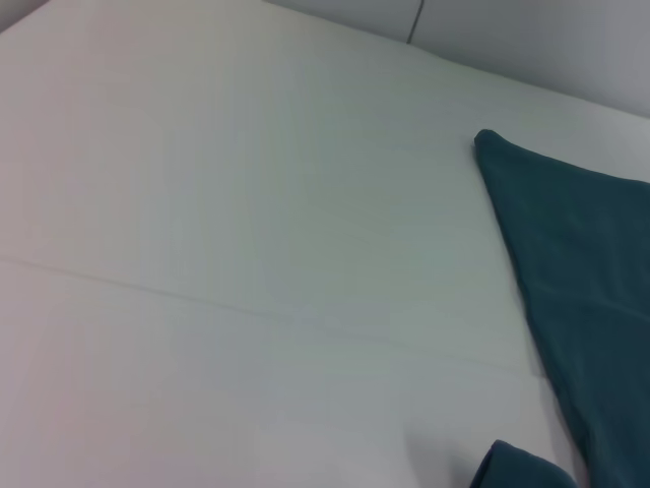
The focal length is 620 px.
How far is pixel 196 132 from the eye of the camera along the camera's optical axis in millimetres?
444

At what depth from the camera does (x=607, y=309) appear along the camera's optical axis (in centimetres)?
39.7

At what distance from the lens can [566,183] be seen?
1.793 feet

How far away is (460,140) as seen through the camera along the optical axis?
57.5cm

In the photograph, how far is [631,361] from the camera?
0.359 metres

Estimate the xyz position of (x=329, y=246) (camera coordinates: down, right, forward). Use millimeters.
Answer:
(-1, 7, 373)

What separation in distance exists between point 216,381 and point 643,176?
0.536m

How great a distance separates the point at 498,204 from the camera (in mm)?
477

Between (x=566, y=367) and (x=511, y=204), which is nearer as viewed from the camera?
(x=566, y=367)

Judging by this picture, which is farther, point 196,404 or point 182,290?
point 182,290

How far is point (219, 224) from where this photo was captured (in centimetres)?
36.1

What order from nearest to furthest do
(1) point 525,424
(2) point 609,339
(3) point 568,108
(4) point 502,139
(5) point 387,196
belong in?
(1) point 525,424 < (2) point 609,339 < (5) point 387,196 < (4) point 502,139 < (3) point 568,108

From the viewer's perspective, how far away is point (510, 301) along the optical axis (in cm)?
37.9

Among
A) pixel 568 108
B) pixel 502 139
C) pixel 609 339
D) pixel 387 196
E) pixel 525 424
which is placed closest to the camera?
pixel 525 424

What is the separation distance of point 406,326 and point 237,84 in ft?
0.982

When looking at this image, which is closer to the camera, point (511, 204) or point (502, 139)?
point (511, 204)

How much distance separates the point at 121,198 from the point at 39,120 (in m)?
0.094

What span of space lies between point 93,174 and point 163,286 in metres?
0.103

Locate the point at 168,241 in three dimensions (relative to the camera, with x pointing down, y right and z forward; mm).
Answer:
(-4, -81, 334)

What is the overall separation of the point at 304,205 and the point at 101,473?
22.4 cm

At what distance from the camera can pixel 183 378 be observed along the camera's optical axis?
26.2cm

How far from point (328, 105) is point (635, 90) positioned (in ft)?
1.672

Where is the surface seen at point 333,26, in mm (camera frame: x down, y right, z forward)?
(-274, 19, 770)
